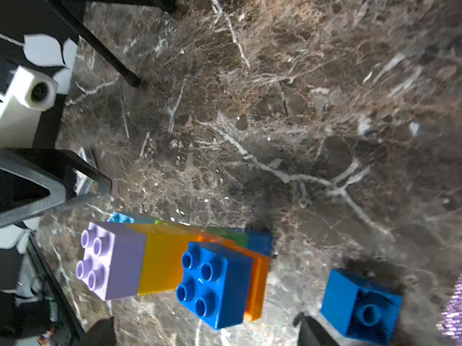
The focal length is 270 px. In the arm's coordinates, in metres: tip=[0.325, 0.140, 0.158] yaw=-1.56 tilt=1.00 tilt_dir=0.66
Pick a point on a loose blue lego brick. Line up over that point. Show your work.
Loose blue lego brick: pixel (361, 310)
Spot straight below the gripper: (330, 297)
Offset right in the picture: about 0.019 m
Offset up in the picture: about -0.005 m
Picture right, in the arm's axes = (cos(yaw), sin(yaw)) = (cos(-1.56), sin(-1.56)) = (0.011, -1.000)
Picture up, in the arm's axes = (-sin(yaw), cos(yaw)) = (1.000, 0.011)
Move = offset right * picture right + offset up * picture up = 0.019 * (0.011, -1.000) + (-0.005) * (1.000, 0.011) = (-0.005, -0.019) m
New position = tip + move = (0.325, 0.140) + (-0.005, -0.019) = (0.320, 0.121) m
Length of the move = sqrt((-0.005)^2 + (-0.019)^2) = 0.01965 m
Lined up before the move (within 0.02 m)? 0.01965 < 0.02, so yes
